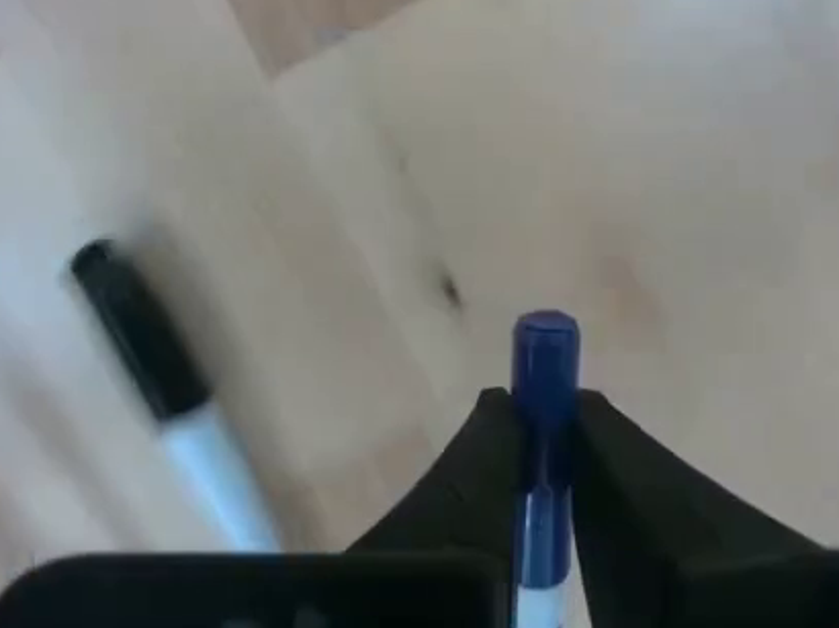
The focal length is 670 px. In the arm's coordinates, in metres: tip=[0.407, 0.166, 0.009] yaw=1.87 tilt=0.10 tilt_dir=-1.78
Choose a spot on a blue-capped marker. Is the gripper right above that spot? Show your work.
Blue-capped marker: at (539, 389)
Where the gripper would land: (542, 365)
Error right in the image ~ -0.001 m
Error up in the image ~ 0.007 m (measured in the arm's xy plane; from this camera angle, the point appears below the landing spot)
Image right, in the arm's axes = (cos(yaw), sin(yaw)) = (cos(1.87), sin(1.87)) = (-0.295, 0.956)
Image up, in the arm's axes = (-sin(yaw), cos(yaw)) = (-0.956, -0.295)
Move = error right * image right + error up * image up = -0.001 * (-0.295, 0.956) + 0.007 * (-0.956, -0.295) = (-0.006, -0.003) m
New position = tip + move = (0.407, 0.166) + (-0.006, -0.003) = (0.401, 0.163) m
Length of the move = sqrt((-0.006)**2 + (-0.003)**2) = 0.007 m
Lined up (within 0.02 m)? 0.007 < 0.02, so yes
